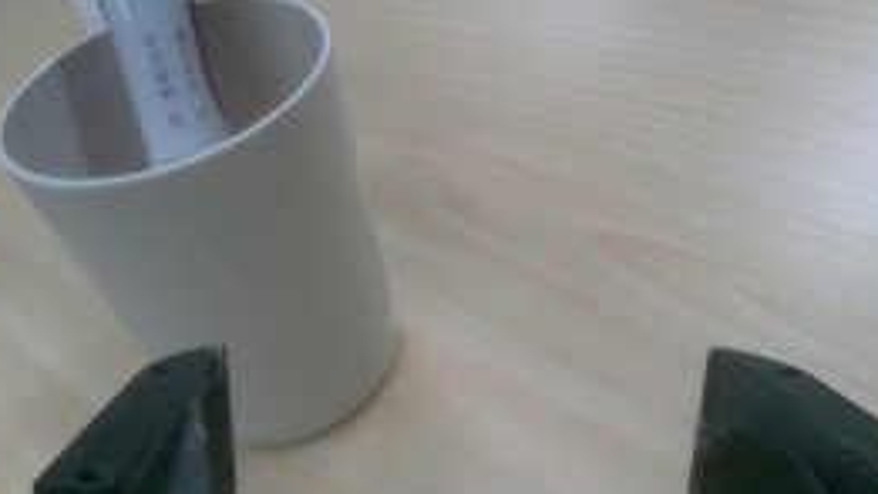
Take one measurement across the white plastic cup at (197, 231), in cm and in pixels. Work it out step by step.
Physical size ≈ 6.6 cm
Opposite edges: (76, 260), (361, 194)
Size in the image = √((361 − 76)² + (260 − 194)²) = 293 px
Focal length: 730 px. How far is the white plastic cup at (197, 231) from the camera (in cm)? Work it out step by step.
Distance = focal length × physical size ÷ size in the image = 730 × 6.6 ÷ 293 = 16.4 cm
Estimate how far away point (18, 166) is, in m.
0.155
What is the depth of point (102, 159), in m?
0.190
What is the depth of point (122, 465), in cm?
6.9
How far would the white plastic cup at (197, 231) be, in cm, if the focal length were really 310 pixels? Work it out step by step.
Distance = focal length × physical size ÷ size in the image = 310 × 6.6 ÷ 293 = 7.0 cm
